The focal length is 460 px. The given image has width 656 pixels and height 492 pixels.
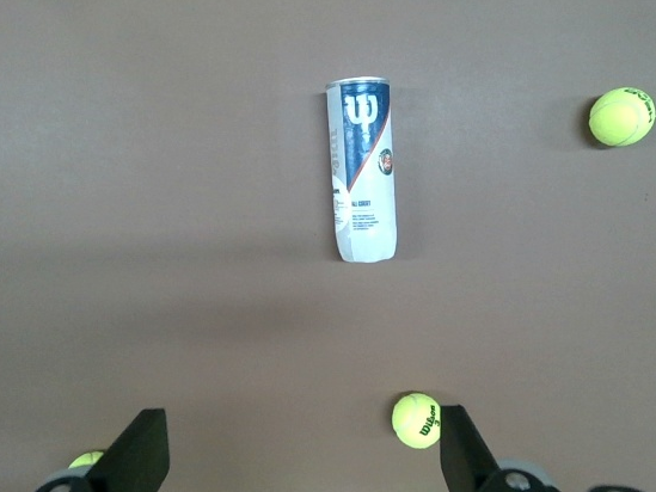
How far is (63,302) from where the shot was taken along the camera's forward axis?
2.109ft

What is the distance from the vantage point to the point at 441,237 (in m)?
0.606

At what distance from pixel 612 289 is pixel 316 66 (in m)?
0.486

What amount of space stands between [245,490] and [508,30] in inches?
28.42

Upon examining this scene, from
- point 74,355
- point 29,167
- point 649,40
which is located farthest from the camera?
point 74,355

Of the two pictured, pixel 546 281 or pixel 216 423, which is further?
pixel 216 423

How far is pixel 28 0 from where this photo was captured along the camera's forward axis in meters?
0.578

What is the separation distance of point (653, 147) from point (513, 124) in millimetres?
180

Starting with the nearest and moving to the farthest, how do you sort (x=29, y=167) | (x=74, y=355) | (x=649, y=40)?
(x=649, y=40) < (x=29, y=167) < (x=74, y=355)

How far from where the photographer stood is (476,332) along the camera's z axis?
62.4 cm

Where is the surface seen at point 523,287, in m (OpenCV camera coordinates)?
(0.262, 0.055, 0.611)

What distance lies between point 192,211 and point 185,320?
0.151 m

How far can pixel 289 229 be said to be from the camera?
614 mm

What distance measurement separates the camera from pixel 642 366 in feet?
2.038

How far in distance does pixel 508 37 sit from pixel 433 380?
0.456m

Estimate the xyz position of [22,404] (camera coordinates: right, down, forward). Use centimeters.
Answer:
(-44.3, 23.0, 67.0)

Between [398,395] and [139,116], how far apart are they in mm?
511

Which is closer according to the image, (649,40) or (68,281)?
(649,40)

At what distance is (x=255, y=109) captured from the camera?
590 millimetres

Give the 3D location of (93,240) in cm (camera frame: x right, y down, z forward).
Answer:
(-31.6, -0.7, 62.6)

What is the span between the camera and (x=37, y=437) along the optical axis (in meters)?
0.678

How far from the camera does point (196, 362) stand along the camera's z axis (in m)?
0.649

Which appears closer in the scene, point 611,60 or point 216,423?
point 611,60
